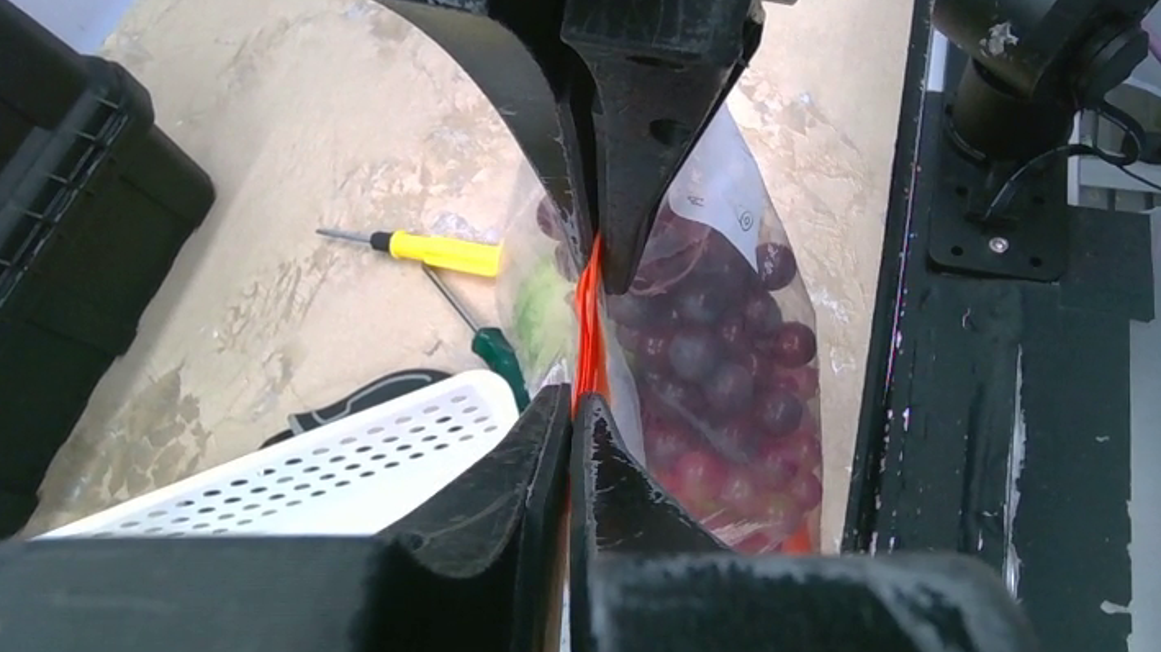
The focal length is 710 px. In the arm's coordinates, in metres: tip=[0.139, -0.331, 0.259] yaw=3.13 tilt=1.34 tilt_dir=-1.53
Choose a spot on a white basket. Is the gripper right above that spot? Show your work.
White basket: pixel (338, 480)
Where the gripper would land: (697, 560)
Offset right in the image ≈ -0.190 m
Offset up in the image ≈ 0.041 m
Image right, in the arm's axes = (cos(yaw), sin(yaw)) = (cos(3.13), sin(3.13)) = (-1.000, 0.012)
Image up, in the arm's axes = (-sin(yaw), cos(yaw)) = (-0.012, -1.000)
Move = offset right * image right + offset up * image up = -0.190 * (-1.000, 0.012) + 0.041 * (-0.012, -1.000) = (0.190, -0.043) m
New position = tip + move = (0.139, -0.331) + (0.190, -0.043) = (0.329, -0.374) m
Length of the move = sqrt(0.190^2 + (-0.043)^2) = 0.195 m
Lined up (within 0.02 m)? 0.195 >= 0.02, so no
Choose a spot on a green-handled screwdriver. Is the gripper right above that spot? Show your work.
Green-handled screwdriver: pixel (482, 341)
Where the gripper would land: (697, 560)
Offset right in the image ≈ -0.119 m
Offset up in the image ≈ 0.124 m
Image right, in the arm's axes = (cos(yaw), sin(yaw)) = (cos(3.13), sin(3.13)) = (-1.000, 0.012)
Image up, in the arm's axes = (-sin(yaw), cos(yaw)) = (-0.012, -1.000)
Move = offset right * image right + offset up * image up = -0.119 * (-1.000, 0.012) + 0.124 * (-0.012, -1.000) = (0.118, -0.125) m
New position = tip + move = (0.139, -0.331) + (0.118, -0.125) = (0.257, -0.456) m
Length of the move = sqrt(0.118^2 + (-0.125)^2) = 0.172 m
Lined up (within 0.02 m)? 0.172 >= 0.02, so no
